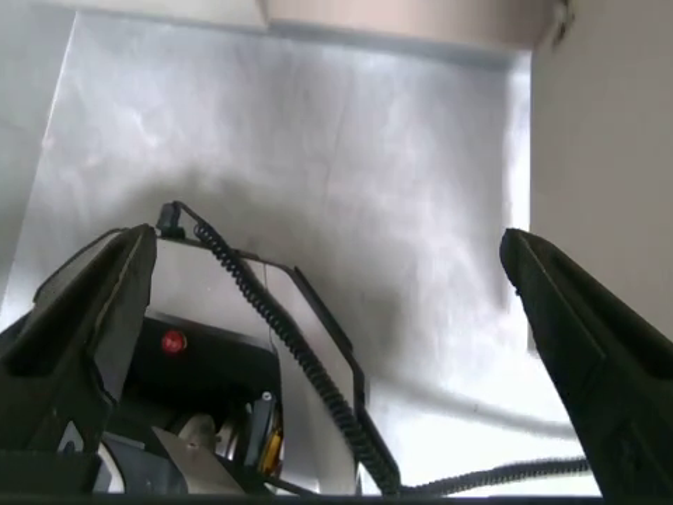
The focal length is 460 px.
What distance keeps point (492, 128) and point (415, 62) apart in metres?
0.166

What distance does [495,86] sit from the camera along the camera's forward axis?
762 millimetres

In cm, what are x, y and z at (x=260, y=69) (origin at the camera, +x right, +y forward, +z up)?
(-13.7, 80.9, 32.5)

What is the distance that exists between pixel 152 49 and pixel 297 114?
31.4 centimetres

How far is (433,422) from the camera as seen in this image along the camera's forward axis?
0.751 metres

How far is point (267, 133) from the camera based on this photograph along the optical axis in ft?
2.650

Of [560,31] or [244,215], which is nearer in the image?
[560,31]

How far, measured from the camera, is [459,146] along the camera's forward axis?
2.513 feet

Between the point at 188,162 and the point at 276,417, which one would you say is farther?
the point at 188,162

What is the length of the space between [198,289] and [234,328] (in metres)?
0.066

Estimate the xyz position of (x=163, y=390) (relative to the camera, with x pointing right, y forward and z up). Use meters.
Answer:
(-0.213, 0.549, -0.170)

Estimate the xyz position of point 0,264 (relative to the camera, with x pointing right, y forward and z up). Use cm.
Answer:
(-62.4, 80.3, -2.2)

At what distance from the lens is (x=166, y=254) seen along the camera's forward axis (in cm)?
55.7

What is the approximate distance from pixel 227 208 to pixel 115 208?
0.725 feet

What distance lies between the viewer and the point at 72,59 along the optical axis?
847mm

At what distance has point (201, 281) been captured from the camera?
1.814ft

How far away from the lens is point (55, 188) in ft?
2.785

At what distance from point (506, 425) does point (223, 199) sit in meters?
0.592

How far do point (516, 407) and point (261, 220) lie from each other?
50.5cm

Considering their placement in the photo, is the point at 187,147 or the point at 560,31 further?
the point at 187,147

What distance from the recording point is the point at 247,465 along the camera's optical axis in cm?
50.0
